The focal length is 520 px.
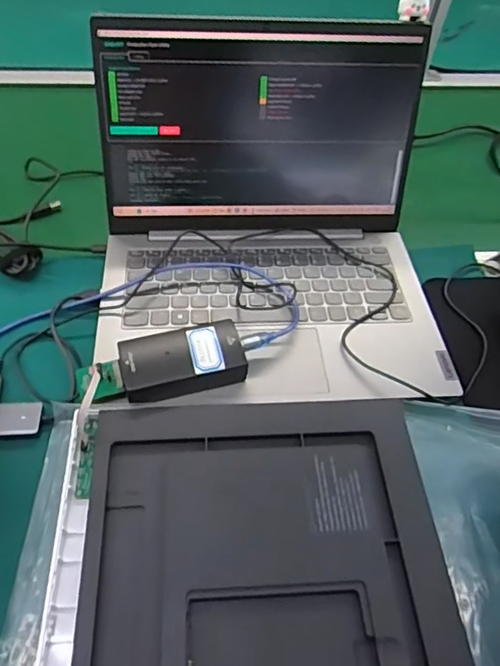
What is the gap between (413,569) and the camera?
0.364 m

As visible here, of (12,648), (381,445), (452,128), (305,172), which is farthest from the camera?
(452,128)

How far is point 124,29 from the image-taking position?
0.471m

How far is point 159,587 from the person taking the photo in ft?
1.143

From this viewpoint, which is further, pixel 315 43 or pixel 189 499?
pixel 315 43

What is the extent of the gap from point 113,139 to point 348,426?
360mm

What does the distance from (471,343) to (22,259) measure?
1.490ft

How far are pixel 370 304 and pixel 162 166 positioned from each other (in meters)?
0.258

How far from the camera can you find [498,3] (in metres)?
1.137

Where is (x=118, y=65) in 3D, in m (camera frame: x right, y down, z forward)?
(-0.126, -0.255, 0.485)

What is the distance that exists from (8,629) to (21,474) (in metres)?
0.109

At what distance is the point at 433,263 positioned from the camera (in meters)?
0.580

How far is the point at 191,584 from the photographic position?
350 millimetres

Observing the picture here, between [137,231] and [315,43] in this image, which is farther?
[137,231]

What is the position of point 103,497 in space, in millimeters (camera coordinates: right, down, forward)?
(-108, 120, 378)

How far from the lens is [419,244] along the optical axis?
0.597 meters

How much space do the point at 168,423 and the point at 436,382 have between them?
24.5 centimetres

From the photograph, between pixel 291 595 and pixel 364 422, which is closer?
pixel 291 595

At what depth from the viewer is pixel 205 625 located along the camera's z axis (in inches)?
13.37

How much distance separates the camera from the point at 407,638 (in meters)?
0.337

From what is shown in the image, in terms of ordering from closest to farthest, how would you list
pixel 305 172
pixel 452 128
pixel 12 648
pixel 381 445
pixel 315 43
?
1. pixel 12 648
2. pixel 381 445
3. pixel 315 43
4. pixel 305 172
5. pixel 452 128

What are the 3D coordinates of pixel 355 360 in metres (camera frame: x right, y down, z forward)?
(0.096, 0.025, 0.482)

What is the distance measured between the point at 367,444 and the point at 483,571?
12.0cm
